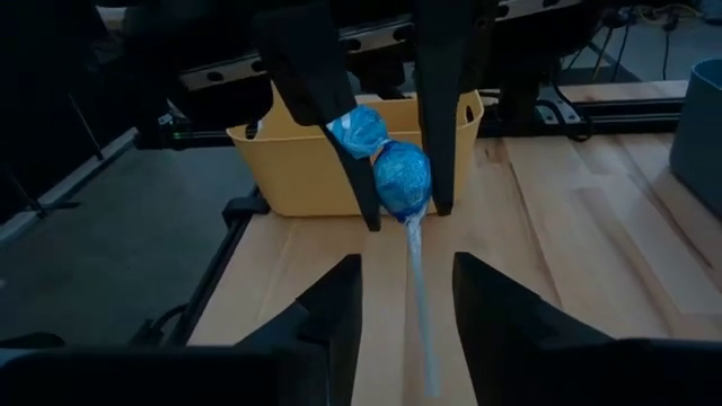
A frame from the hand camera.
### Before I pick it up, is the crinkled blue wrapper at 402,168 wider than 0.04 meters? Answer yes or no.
No.

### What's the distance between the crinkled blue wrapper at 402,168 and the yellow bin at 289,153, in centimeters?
Just about 27.9 centimeters.

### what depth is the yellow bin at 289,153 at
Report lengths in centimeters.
37.6 centimeters or so.

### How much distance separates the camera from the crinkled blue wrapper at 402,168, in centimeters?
11.5 centimeters from the camera.

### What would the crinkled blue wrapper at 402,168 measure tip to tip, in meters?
My estimate is 0.026 meters.

